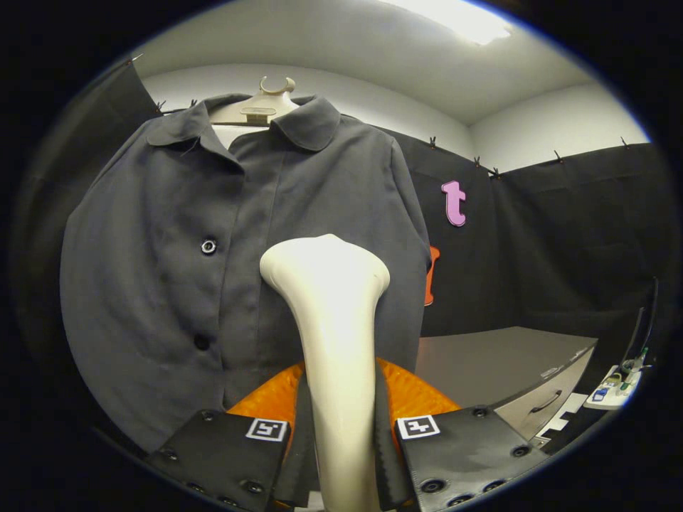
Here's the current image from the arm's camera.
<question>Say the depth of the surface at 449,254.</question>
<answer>110 cm</answer>
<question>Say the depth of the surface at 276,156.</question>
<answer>23 cm</answer>
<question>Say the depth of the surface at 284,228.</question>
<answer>22 cm</answer>
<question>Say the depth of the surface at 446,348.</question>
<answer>42 cm</answer>
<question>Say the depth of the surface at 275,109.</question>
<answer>26 cm</answer>
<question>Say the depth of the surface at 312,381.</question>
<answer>10 cm</answer>
